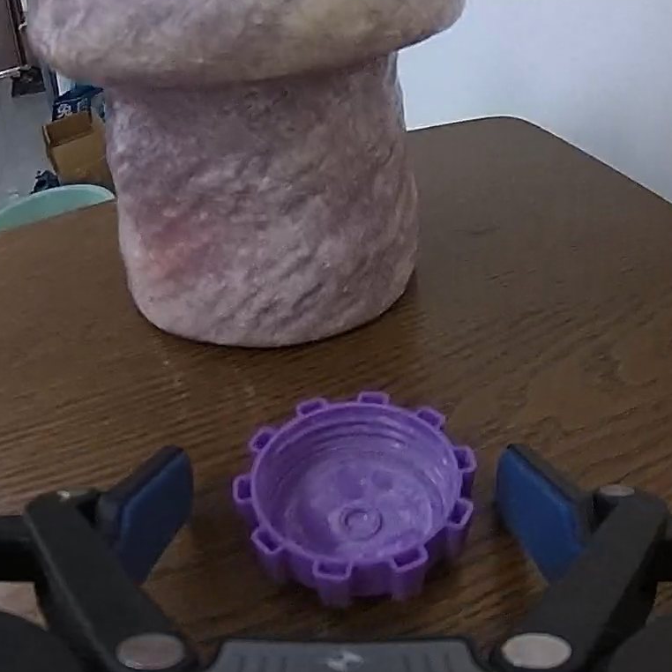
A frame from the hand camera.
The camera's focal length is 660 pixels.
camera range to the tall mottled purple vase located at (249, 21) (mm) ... 138
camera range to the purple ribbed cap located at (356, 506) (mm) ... 146
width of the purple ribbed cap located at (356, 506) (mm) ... 52
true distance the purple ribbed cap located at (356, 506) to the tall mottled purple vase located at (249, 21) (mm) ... 114
